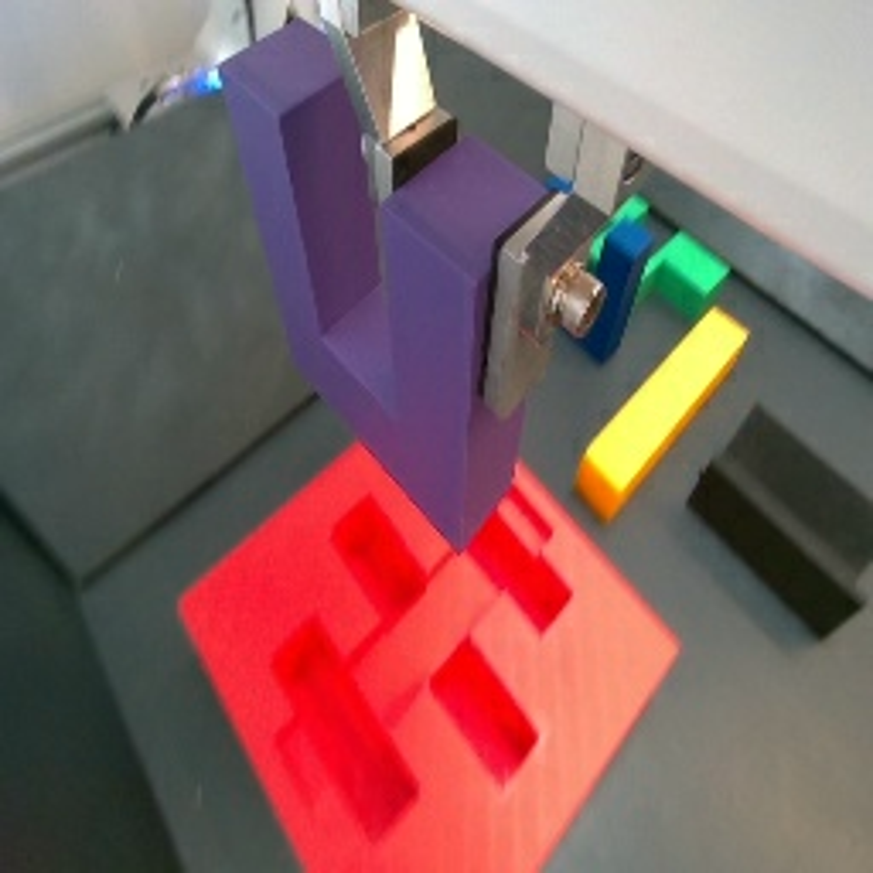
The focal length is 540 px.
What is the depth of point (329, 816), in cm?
29.0
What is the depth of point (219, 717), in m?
0.362
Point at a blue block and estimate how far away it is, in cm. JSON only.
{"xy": [625, 247], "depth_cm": 44.1}
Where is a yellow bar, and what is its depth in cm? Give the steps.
Location: (666, 404)
Opposite edges: (588, 497), (732, 320)
Span in pixels = sqrt((732 - 588)**2 + (497 - 320)**2) = 228 px
Physical span ~ 20.1 cm
Distance from the camera = focal length * physical span / span in pixels = 540 * 20.1 / 228 = 47.6 cm
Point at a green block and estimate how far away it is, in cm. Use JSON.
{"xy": [683, 271], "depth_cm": 53.6}
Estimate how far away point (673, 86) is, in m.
0.064
